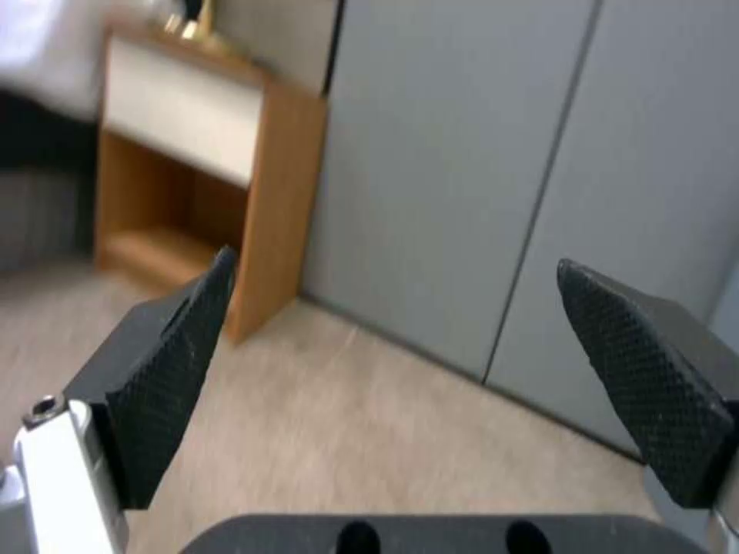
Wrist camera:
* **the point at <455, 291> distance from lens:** 0.95 m
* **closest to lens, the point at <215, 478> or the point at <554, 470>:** The point at <215, 478>
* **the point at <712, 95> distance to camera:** 0.74 m
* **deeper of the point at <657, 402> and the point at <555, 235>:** The point at <555, 235>
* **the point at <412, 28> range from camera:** 0.87 m
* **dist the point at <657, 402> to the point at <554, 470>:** 0.82 m
